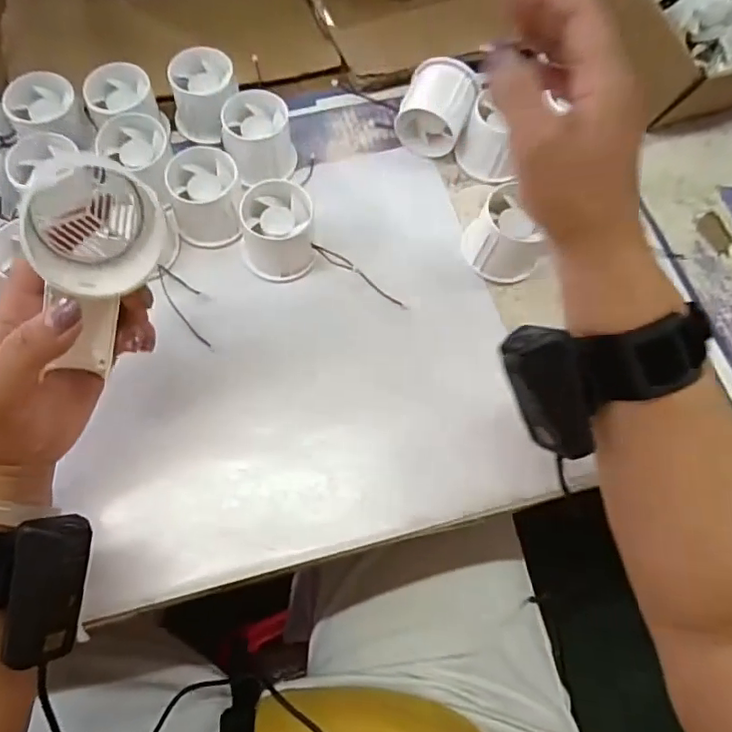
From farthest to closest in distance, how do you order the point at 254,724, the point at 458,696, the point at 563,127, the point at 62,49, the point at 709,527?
the point at 62,49 → the point at 458,696 → the point at 254,724 → the point at 709,527 → the point at 563,127

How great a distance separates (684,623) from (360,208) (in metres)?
0.333

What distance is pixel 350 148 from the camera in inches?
18.37

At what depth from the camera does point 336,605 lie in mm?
514

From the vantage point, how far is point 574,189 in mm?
265

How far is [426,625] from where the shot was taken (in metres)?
0.507

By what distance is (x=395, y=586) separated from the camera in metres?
0.517

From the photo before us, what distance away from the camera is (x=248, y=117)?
42.6cm

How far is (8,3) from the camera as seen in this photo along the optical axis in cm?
48.9

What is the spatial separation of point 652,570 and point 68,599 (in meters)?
0.307

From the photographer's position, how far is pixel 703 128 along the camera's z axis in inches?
20.17

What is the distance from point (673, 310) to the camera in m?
0.281

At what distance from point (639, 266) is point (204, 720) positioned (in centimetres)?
44.8

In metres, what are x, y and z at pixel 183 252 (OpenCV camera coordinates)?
(-0.139, -0.086, 0.411)

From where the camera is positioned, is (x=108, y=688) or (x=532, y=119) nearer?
(x=532, y=119)

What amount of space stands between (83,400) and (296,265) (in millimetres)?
178

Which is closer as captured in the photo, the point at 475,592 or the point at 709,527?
the point at 709,527

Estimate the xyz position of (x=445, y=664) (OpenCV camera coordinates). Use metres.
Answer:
(0.059, 0.229, 0.445)

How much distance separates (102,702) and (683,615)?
0.423 metres

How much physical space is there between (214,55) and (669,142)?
0.386 meters

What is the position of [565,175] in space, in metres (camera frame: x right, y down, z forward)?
(0.090, -0.088, 0.263)

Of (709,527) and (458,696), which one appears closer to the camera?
(709,527)

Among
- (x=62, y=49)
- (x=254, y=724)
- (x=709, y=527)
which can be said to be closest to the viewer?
(x=709, y=527)
